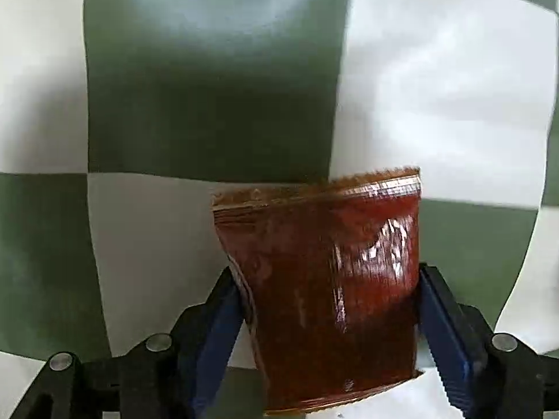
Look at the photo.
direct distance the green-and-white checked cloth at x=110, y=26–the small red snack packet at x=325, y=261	97 millimetres
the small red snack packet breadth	53 millimetres
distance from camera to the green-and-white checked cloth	87 millimetres
